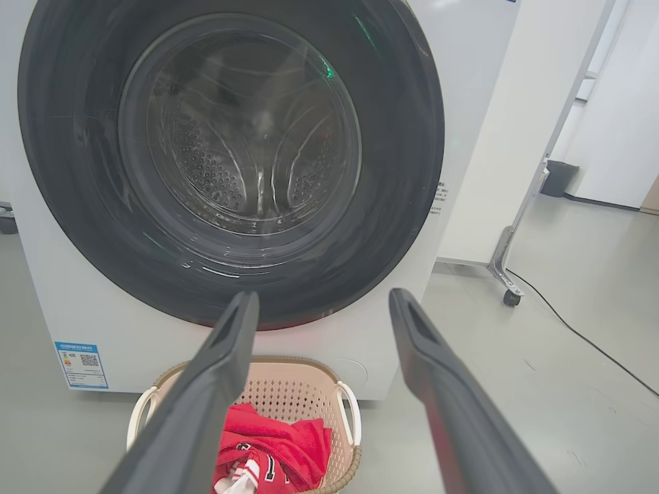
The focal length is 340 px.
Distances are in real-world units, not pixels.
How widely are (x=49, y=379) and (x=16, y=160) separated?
0.41 meters

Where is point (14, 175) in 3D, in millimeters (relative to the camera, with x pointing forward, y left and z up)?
(377, 373, 86)

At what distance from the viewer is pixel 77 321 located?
1.603ft

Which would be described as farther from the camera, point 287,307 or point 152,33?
point 287,307

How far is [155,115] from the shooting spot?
0.40 metres

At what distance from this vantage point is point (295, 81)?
1.329ft

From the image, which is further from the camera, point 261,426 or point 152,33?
point 261,426

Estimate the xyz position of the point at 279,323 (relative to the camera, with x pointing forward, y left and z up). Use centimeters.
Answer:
(47.6, 7.1, -11.1)

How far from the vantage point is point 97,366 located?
1.724 feet

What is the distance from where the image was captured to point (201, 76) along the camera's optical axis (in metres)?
0.40

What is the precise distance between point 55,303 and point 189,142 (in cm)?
31.7

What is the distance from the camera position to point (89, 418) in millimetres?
513

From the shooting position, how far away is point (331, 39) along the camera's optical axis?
1.184ft

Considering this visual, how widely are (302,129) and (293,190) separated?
81 millimetres

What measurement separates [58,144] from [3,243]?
0.85 metres

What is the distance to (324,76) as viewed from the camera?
0.39m

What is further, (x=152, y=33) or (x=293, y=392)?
(x=293, y=392)

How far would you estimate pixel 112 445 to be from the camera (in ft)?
1.57

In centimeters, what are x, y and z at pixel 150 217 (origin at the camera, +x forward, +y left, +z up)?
(43.0, 23.3, 3.8)

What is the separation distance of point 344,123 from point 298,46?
0.317 ft

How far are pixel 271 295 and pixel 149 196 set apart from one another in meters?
0.21
